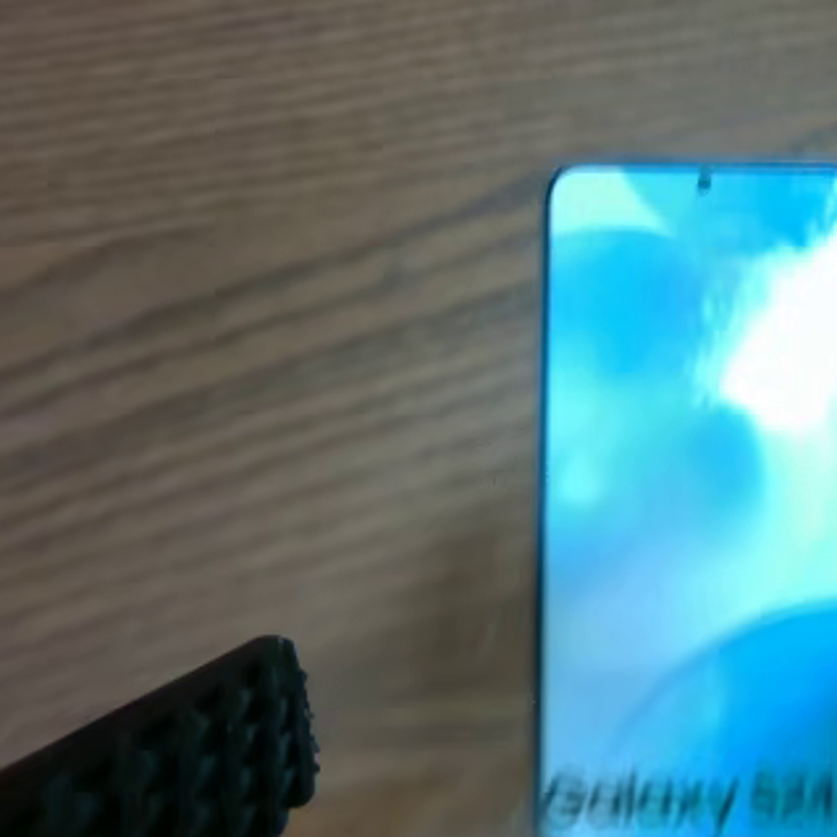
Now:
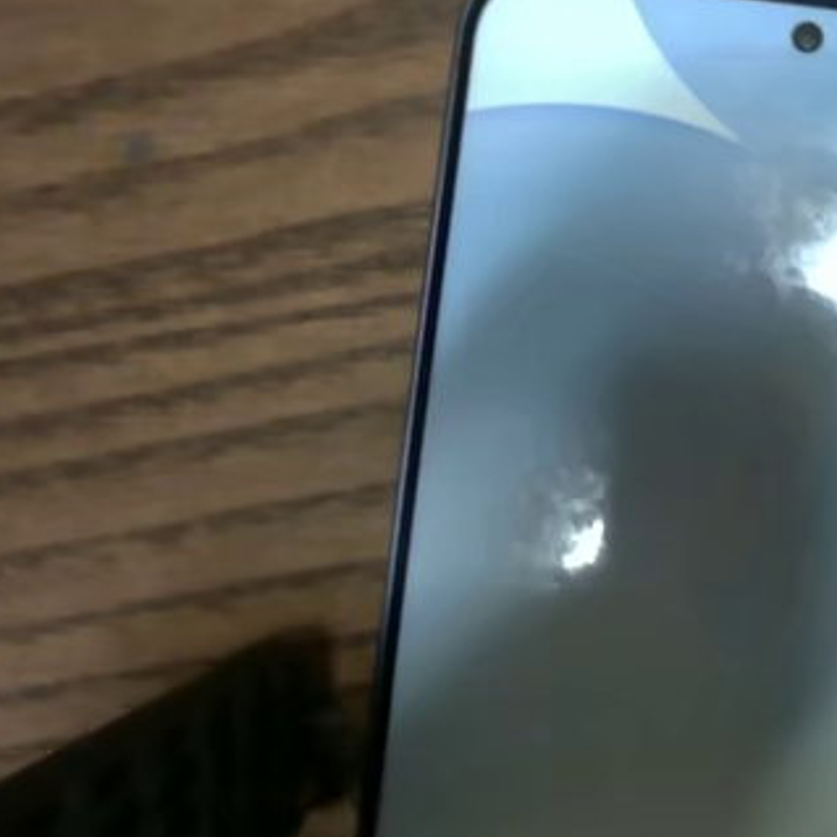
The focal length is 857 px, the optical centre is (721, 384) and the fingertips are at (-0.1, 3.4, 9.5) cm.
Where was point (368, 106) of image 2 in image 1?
[503, 237]
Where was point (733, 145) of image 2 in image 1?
[675, 241]
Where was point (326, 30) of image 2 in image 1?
[479, 203]
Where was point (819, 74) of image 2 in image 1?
[712, 202]
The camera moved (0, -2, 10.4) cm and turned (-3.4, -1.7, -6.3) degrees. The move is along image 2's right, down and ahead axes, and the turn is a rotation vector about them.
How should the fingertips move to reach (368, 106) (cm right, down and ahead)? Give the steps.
In image 1: (503, 237)
Lens distortion: small
Without the rotation = (503, 237) rotated by (3.4, 1.7, 6.3) degrees = (548, 163)
Parallax in x = 548 - 368 = 180 px
Pixels from centre = 548 - 721 = -173 px
Depth = (focal length × move right - pixels from centre × move ahead) / parallax = (857 × 0 - (-173) × 10.4) / 180 = (0 - (-1799.2)) / 180 = 1799.2 / 180 = 10.0 cm
Right of the camera = (x - centre x) × depth / focal length = (368 - 721) × 10.0 / 857 = -4.1 cm
Down from the camera = (y - centre y) × depth / focal length = (106 - 384) × 10.0 / 857 = -3.2 cm
Offset = (right, down, depth) - fingertips = (-4.1, -3.2, 10.0) - (-0.1, 3.4, 9.5) = (-4.0, -6.6, 0.5) cm
Is that point where the fingertips would close? no
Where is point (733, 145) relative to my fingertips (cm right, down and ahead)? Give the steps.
In image 1: (675, 241)
Lens distortion: small
Without the rotation = (675, 241) rotated by (3.4, 1.7, 6.3) degrees = (719, 186)
Parallax in y = 186 - 145 = 41 px
Pixels from centre = 186 - 384 = -198 px
Depth = (focal length × move down - pixels from centre × move ahead) / parallax = (857 × (-2) - (-198) × 10.4) / 41 = (-1714 - (-2059.2)) / 41 = 345.2 / 41 = 8.4 cm
Right of the camera = (x - centre x) × depth / focal length = (733 - 721) × 8.4 / 857 = 0.1 cm
Down from the camera = (y - centre y) × depth / focal length = (145 - 384) × 8.4 / 857 = -2.3 cm
Offset = (right, down, depth) - fingertips = (0.1, -2.3, 8.4) - (-0.1, 3.4, 9.5) = (0.2, -5.7, -1.1) cm
Is that point where the fingertips would close? no
